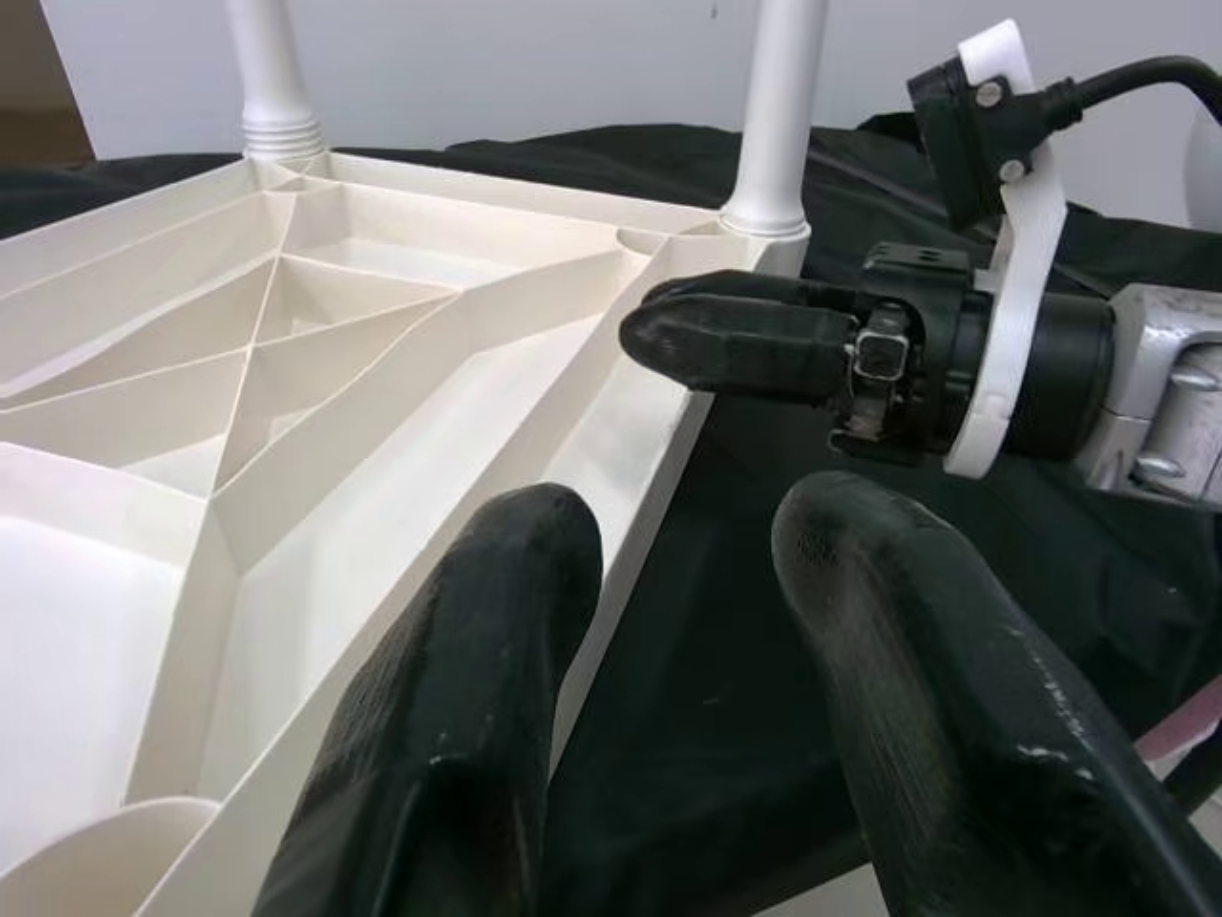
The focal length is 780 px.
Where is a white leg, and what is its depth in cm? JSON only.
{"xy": [277, 115], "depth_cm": 40.6}
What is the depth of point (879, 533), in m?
0.08
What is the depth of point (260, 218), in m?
0.39
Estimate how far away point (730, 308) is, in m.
0.20
